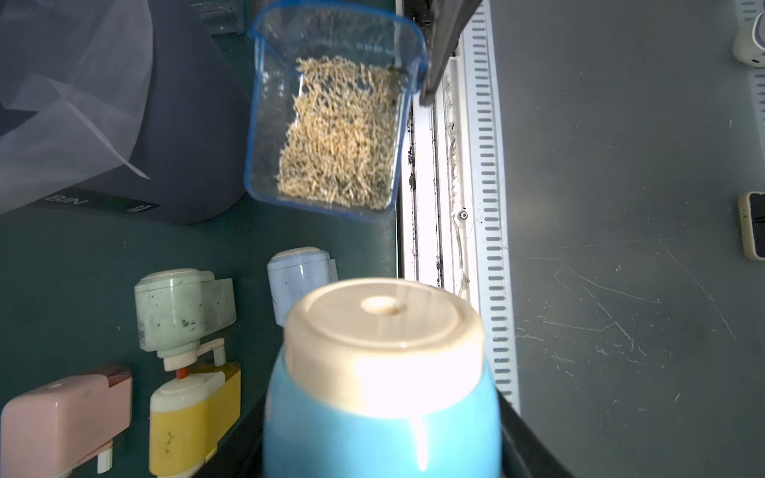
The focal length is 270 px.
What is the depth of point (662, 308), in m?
0.315
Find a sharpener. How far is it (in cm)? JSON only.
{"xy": [380, 373], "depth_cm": 5.1}
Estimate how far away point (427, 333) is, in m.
0.061
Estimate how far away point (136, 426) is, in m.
0.305
